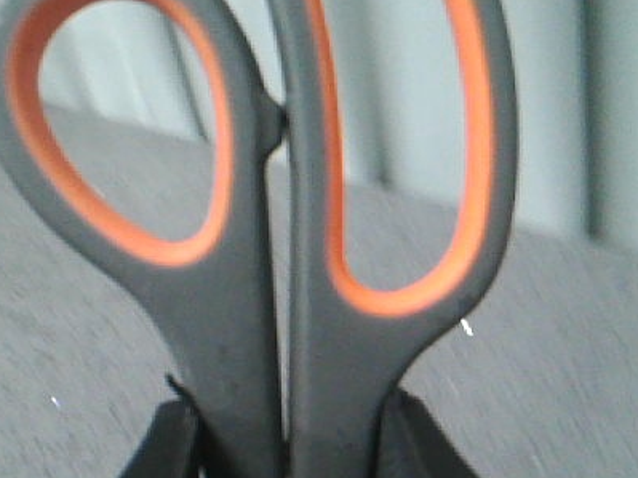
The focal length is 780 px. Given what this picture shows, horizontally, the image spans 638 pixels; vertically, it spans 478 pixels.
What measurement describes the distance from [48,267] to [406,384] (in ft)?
0.96

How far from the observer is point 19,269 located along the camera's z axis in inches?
22.58

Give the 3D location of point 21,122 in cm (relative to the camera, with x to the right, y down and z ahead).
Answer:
(-4.3, -1.7, 11.2)

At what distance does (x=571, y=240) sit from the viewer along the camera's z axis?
1.643 feet

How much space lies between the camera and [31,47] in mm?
113

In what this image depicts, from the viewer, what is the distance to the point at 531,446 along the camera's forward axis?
374 millimetres

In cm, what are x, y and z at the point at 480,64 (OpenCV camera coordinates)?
(2.5, -2.7, 12.4)

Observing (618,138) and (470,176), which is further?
(618,138)

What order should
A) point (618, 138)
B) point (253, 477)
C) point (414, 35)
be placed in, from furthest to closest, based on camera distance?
point (414, 35), point (618, 138), point (253, 477)

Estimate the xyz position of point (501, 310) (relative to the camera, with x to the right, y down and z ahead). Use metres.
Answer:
(0.105, 0.042, 0.457)

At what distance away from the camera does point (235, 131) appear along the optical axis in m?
0.12

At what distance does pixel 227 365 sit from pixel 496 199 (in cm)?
5.0

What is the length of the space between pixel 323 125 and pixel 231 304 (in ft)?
0.10

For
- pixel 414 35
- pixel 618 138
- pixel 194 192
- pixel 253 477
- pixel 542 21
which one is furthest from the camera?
pixel 194 192

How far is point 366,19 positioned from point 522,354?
0.878ft

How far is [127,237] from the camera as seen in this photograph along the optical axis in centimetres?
11.7

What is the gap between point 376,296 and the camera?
0.407 feet

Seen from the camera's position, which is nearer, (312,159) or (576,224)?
(312,159)

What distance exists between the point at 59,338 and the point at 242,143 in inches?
16.48

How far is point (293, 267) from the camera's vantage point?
12.0 centimetres

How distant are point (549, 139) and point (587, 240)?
6.8cm

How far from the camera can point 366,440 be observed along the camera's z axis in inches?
4.83

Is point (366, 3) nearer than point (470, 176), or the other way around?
point (470, 176)
